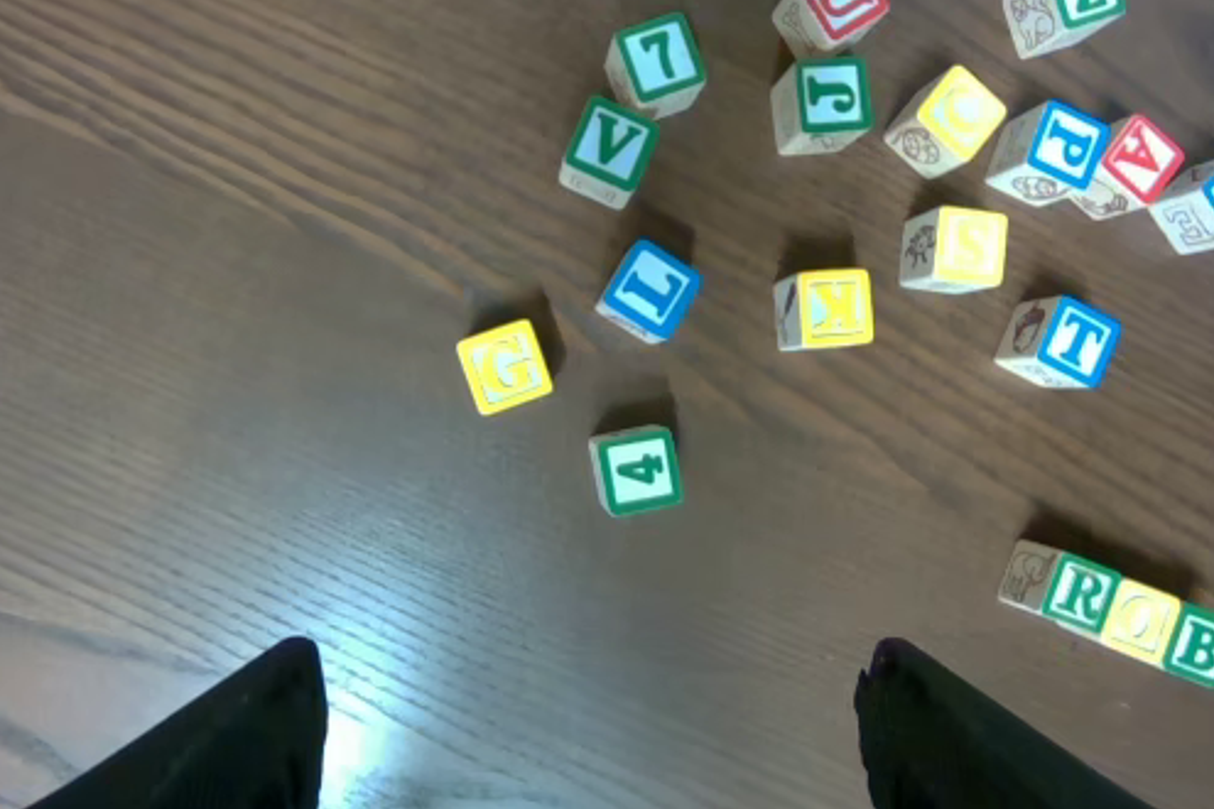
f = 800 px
Which way, left or right in the camera's view, would the yellow block at x=1146, y=611 move if kicked on the side turned away from the yellow cube at x=501, y=364? -> Left.
Going straight to the yellow cube at x=501, y=364 from the yellow block at x=1146, y=611, does the wrist move toward the image's right or left side? -> Left.
Treated as a south-up map, would the yellow block at x=1146, y=611 lie to the north of the green cube at x=633, y=454? -> Yes.
